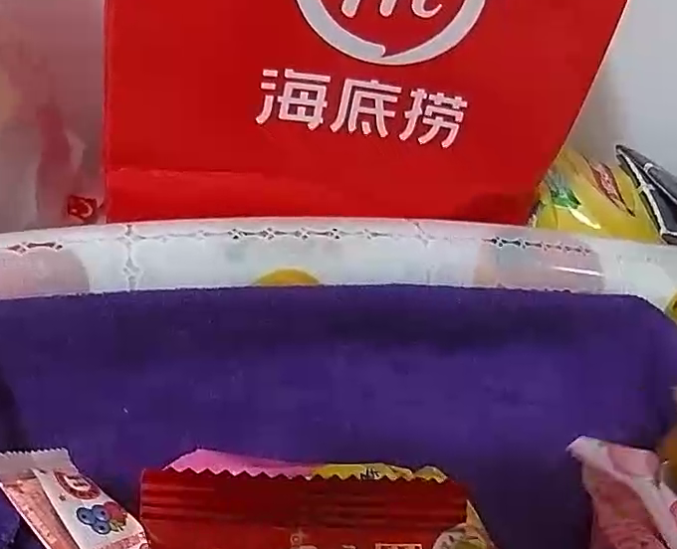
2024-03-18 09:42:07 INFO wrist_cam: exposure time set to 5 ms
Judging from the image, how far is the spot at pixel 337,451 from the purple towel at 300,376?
approx. 3.6 cm
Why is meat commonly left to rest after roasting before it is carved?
Resting helps the meat retain its juices when it is carved.
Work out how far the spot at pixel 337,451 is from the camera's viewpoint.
approx. 21.8 cm
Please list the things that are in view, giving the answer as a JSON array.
["red package with white Chinese characters", "purple cloth", "translucent white container rim with a decorative pattern", "red wrapper with a serrated edge", "small packet with a picture of berries", "pink wrapper", "yellow package"]
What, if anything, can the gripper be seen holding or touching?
Nothing; no gripper is visible.
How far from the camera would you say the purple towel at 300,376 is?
approx. 24.0 cm
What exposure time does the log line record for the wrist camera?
The recorded exposure time is 5 ms.
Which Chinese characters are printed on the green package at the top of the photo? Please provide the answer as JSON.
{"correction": "The package at the top is red, not green.", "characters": "海底捞"}
